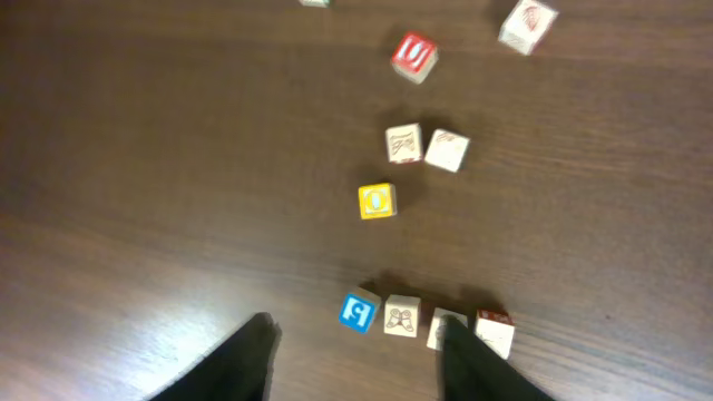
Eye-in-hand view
1. For the next grasp on the yellow cube, shift left or shift right?
right
2. how far till the fingertips are even with the pale block at (402,306)
Give it in inches.
7.4
3. Along the approach vector, what's the offset from the TCP to the yellow cube? Give it in inches.
9.5
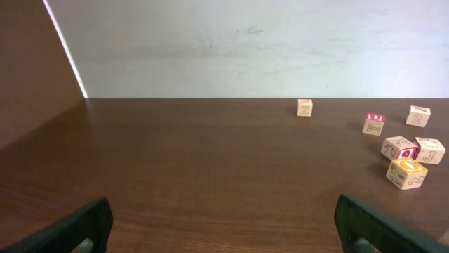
4. For the next grasp on the pale block at (405,173), shift left or shift right?
right
5. how far till the fingertips are even with the pale block at (405,173)
Give it in inches.
6.8
